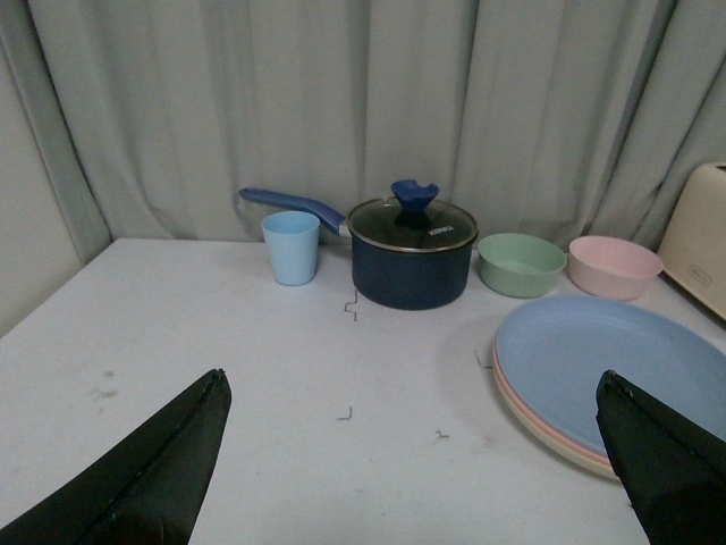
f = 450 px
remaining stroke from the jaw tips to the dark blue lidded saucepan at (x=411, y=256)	0.40 meters
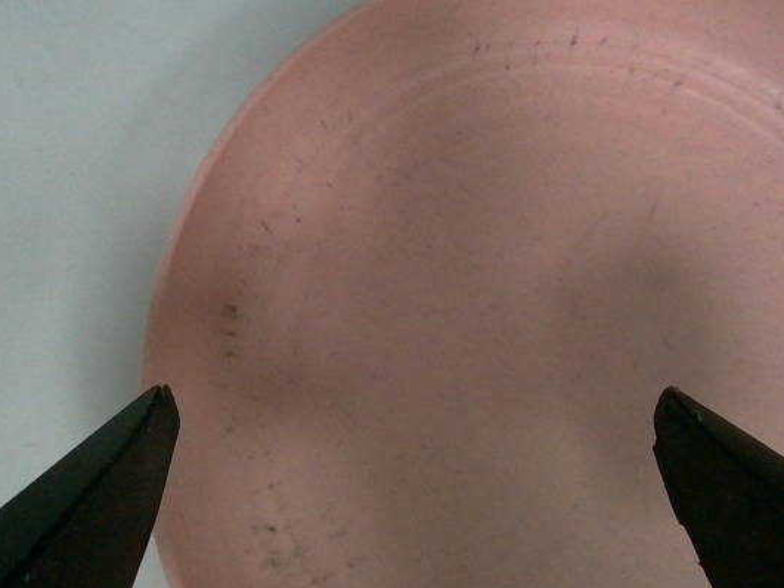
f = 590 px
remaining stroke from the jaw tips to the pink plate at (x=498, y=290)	0.06 meters
